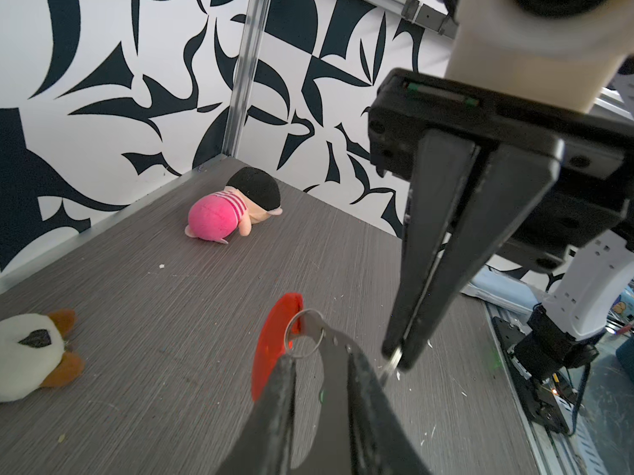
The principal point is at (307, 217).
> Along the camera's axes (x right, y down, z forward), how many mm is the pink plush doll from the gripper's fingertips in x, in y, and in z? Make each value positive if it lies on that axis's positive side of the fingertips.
(-142, -55, 415)
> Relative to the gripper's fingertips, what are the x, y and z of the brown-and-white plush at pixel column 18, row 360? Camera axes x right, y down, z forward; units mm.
(-272, 78, 165)
